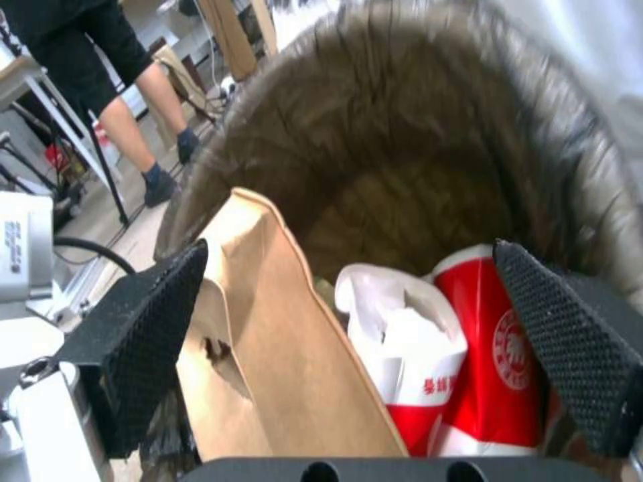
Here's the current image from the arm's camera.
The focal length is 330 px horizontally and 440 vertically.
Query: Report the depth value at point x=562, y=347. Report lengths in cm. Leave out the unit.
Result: 8.7
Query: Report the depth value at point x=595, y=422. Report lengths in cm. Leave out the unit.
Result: 7.7
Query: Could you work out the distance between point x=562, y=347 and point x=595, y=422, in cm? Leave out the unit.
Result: 1.5
